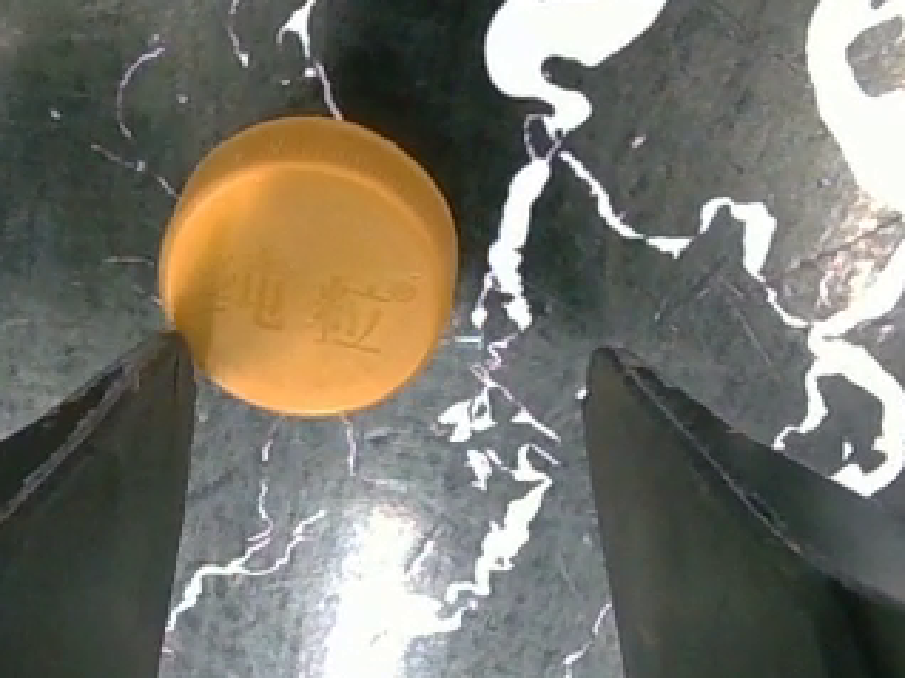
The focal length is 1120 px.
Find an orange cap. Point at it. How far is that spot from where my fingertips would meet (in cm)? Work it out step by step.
Where the fingertips would meet: at (379, 374), depth ≈ 14.9 cm
Orange cap: at (308, 260), depth ≈ 14.0 cm
Forward = object depth − fingertip depth = 14.0 − 14.9 = -0.9 cm
Right of the fingertips ≈ -0.9 cm
Down from the fingertips ≈ -1.5 cm
Distance = √(forward² + right² + down²) = √((-0.9)² + (-0.9)² + (-1.5)²) = 2.0 cm
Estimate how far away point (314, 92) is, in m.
0.147
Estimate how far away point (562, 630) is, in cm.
18.5
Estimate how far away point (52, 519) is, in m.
0.093
